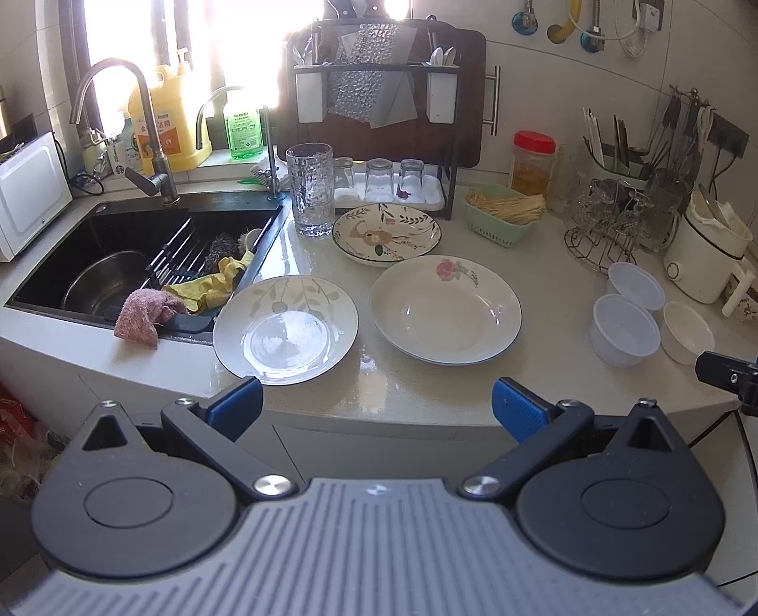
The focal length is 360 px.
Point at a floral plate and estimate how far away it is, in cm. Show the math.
Location: (386, 231)
Edges: (332, 233), (441, 233)
Size in pixels = 441 - 332 = 109 px
Physical size ~ 18.4 cm
Depth = focal length * physical size / size in pixels = 360 * 18.4 / 109 = 60.8 cm
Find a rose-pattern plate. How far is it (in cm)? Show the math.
Location: (446, 309)
Edges: (371, 310), (521, 310)
Size in pixels = 521 - 371 = 150 px
Physical size ~ 19.7 cm
Depth = focal length * physical size / size in pixels = 360 * 19.7 / 150 = 47.3 cm
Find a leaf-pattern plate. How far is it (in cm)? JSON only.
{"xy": [285, 328], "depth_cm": 45.6}
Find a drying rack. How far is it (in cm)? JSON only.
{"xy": [379, 68], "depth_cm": 48.5}
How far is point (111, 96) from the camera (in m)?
0.735
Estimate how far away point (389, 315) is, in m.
0.463
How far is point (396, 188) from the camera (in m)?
0.691
